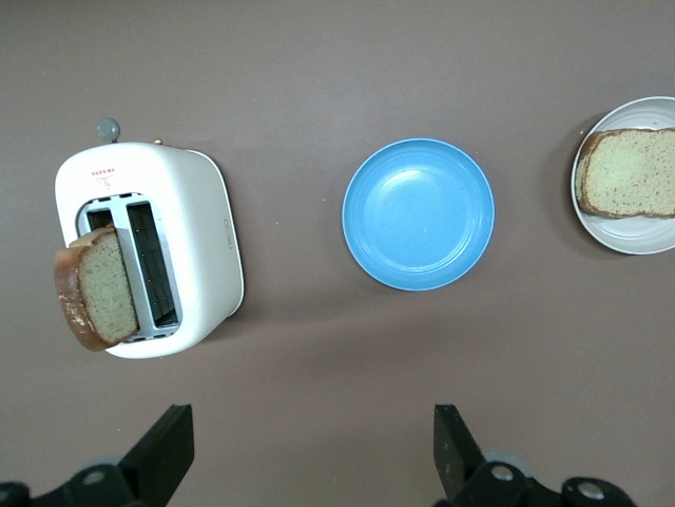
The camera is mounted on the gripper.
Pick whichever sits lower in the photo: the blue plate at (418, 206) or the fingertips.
In the photo, the fingertips appear lower than the blue plate at (418, 206).
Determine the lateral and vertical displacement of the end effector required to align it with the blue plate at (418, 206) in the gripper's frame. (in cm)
Move 11.4 cm right and 9.7 cm up.
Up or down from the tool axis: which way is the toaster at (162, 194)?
It's up in the gripper's frame.
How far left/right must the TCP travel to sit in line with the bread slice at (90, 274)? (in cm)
21.2 cm left.
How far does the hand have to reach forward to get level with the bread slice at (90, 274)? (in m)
Close to 0.199 m.
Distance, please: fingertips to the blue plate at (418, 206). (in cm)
42.4 cm from the fingertips.
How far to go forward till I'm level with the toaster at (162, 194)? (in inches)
The toaster at (162, 194): 9.7 in.
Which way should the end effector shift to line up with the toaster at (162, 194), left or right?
Left, I think.
